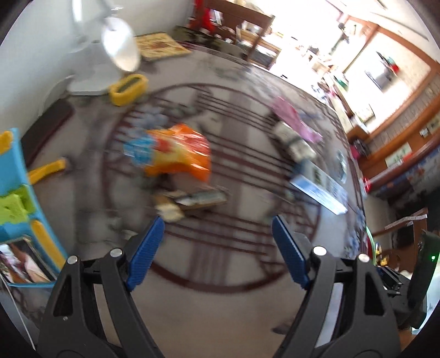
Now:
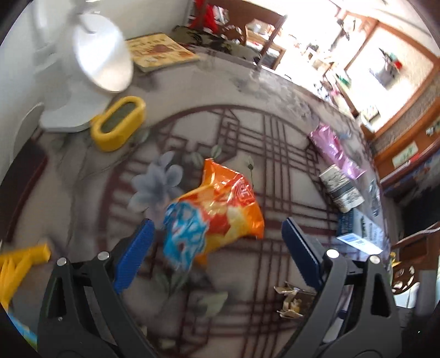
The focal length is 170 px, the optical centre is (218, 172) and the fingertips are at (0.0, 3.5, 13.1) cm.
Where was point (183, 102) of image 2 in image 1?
[174, 80]
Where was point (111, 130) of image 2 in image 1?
[123, 92]
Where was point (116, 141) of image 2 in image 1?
[125, 98]
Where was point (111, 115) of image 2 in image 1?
[123, 84]
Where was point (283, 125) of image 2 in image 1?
[248, 99]
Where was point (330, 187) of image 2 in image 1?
[282, 139]
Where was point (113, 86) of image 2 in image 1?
[125, 66]
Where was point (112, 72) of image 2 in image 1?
[124, 57]
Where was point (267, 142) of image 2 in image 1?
[232, 108]
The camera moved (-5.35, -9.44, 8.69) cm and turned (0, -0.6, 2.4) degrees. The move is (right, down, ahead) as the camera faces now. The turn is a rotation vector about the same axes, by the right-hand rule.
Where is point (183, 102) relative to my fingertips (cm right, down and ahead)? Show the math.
Match in image 1: (174, 80)
Lens distortion: too large to triangulate
Depth by eye ≈ 26.3 cm
Right of the camera ≈ -5.9 cm
Down from the camera ≈ -11.9 cm
From the fingertips = (right, down, depth) − fingertips = (-5.9, -11.9, 26.3) − (0.0, 3.5, 13.1) = (-5.9, -15.4, 13.2) cm
Between the fingers? no
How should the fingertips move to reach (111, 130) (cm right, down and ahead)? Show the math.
Match in image 1: (123, 92)
Lens distortion: too large to triangulate
Depth by eye ≈ 17.3 cm
Right of the camera ≈ -13.1 cm
Down from the camera ≈ -5.2 cm
From the fingertips = (right, down, depth) − fingertips = (-13.1, -5.2, 17.3) − (0.0, 3.5, 13.1) = (-13.1, -8.7, 4.2) cm
Between the fingers? no
